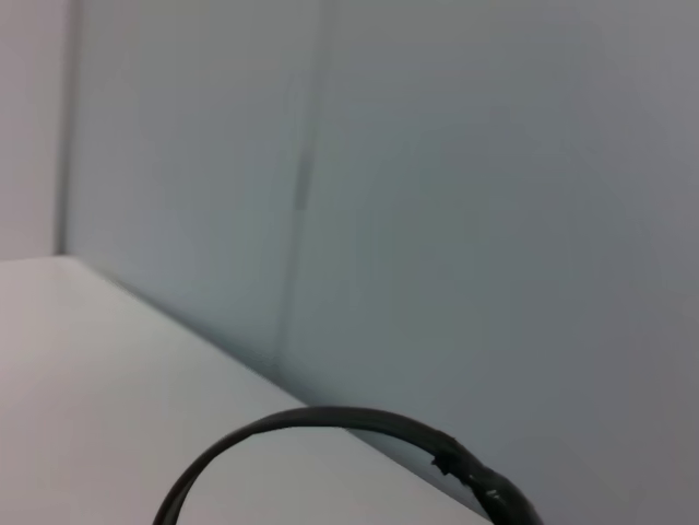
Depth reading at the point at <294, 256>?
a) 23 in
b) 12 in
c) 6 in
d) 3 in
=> a
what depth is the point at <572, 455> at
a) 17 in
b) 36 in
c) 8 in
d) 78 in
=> a
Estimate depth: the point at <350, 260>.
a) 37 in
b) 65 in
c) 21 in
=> c
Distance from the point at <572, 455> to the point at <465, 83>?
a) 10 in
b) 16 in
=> a
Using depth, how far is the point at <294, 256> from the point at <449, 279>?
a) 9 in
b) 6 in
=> b
